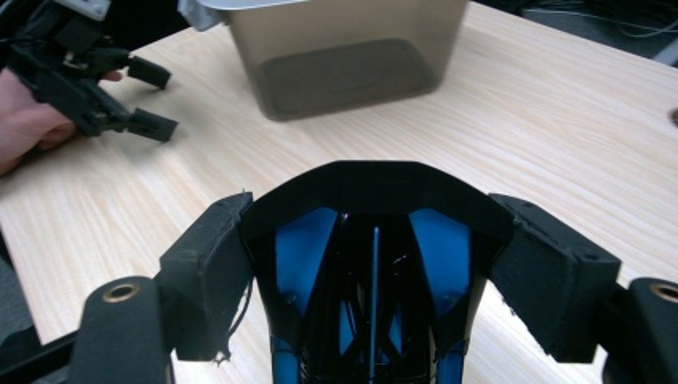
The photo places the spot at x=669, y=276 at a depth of 9.2 inches.
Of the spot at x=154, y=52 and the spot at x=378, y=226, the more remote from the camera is the spot at x=154, y=52.
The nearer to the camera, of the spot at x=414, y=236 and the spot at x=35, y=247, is the spot at x=414, y=236.
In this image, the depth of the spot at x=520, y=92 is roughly 14.3 inches.
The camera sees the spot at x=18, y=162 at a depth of 13.0 inches.
